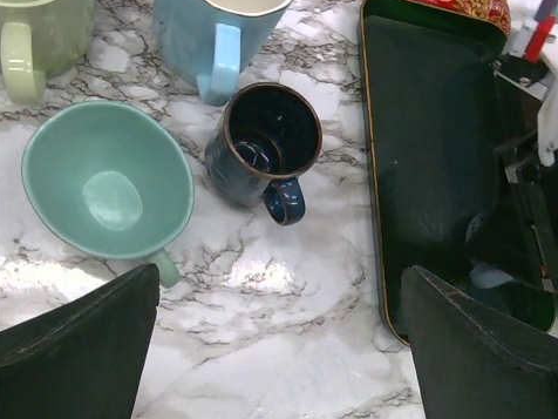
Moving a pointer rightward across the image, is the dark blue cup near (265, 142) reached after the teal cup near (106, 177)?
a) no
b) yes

b

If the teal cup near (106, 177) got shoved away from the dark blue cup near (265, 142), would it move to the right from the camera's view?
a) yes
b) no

b

